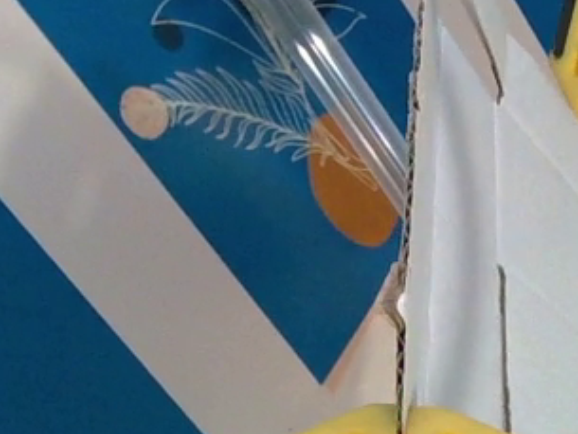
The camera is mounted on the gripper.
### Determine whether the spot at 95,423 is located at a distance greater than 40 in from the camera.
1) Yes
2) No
2

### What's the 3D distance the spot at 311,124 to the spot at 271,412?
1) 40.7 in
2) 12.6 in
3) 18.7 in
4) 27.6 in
2

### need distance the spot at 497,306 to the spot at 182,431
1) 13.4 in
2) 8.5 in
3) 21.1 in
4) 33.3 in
3

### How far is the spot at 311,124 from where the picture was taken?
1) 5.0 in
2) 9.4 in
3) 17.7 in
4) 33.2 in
4

